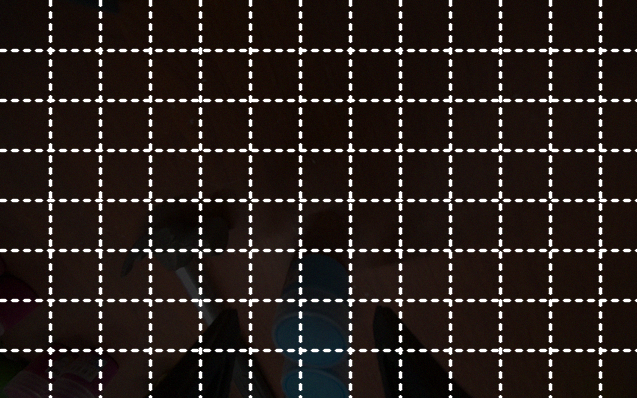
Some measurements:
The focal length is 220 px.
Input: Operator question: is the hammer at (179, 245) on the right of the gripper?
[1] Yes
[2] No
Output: [2] No
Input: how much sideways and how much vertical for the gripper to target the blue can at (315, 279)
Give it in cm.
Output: 0.3 cm to the right; 1.5 cm up.
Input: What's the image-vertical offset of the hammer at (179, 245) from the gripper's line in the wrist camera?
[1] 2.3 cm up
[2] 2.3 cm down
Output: [1] 2.3 cm up
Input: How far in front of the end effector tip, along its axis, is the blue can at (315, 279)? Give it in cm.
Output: 0.8 cm.
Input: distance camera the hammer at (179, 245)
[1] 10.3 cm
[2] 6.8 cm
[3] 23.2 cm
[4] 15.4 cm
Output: [1] 10.3 cm
